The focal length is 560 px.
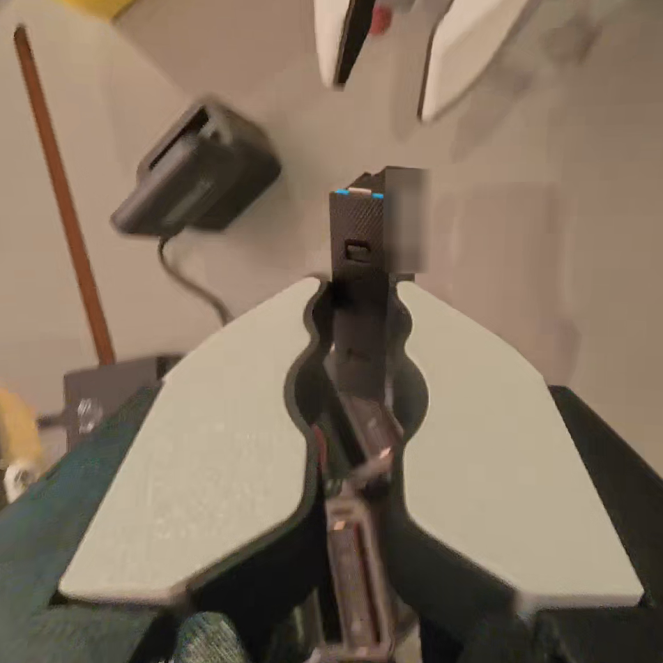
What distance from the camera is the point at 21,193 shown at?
52.1 centimetres

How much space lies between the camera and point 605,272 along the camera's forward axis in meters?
0.264

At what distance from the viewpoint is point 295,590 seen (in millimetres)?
76

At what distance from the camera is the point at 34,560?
0.068 meters

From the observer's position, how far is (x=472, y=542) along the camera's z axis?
68 mm

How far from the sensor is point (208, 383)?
0.095 meters

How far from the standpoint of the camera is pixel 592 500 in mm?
72

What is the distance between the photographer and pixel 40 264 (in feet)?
1.646
